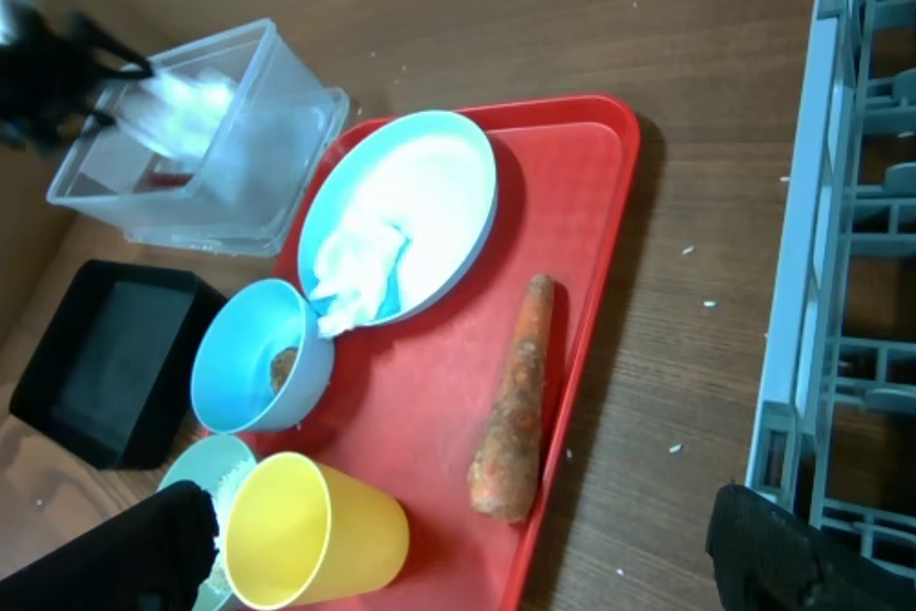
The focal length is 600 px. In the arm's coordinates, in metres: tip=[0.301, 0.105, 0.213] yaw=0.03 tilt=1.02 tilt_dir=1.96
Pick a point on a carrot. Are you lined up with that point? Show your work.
Carrot: pixel (507, 461)
Spot straight below the gripper: (706, 579)
Offset right in the picture ≈ -0.082 m
Offset up in the picture ≈ 0.054 m
Picture right, in the arm's axes = (cos(yaw), sin(yaw)) = (cos(0.03), sin(0.03)) = (1.000, 0.030)
Picture up, in the arm's axes = (-sin(yaw), cos(yaw)) = (-0.030, 1.000)
Move = offset right · picture right + offset up · picture up = -0.082 · (1.000, 0.030) + 0.054 · (-0.030, 1.000) = (-0.084, 0.052) m
Goal = tip + move = (0.301, 0.105) + (-0.084, 0.052) = (0.217, 0.157) m
Length of the move = √((-0.084)² + 0.052²) = 0.099 m
Lined up (within 0.02 m)? 0.099 ≥ 0.02, so no
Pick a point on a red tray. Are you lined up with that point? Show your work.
Red tray: pixel (394, 425)
Spot straight below the gripper: (706, 579)
Offset right in the picture ≈ -0.180 m
Offset up in the picture ≈ 0.095 m
Picture right, in the arm's axes = (cos(yaw), sin(yaw)) = (cos(0.03), sin(0.03)) = (1.000, 0.030)
Picture up, in the arm's axes = (-sin(yaw), cos(yaw)) = (-0.030, 1.000)
Move = offset right · picture right + offset up · picture up = -0.180 · (1.000, 0.030) + 0.095 · (-0.030, 1.000) = (-0.183, 0.090) m
Goal = tip + move = (0.301, 0.105) + (-0.183, 0.090) = (0.118, 0.195) m
Length of the move = √((-0.183)² + 0.090²) = 0.204 m
Lined up (within 0.02 m)? 0.204 ≥ 0.02, so no
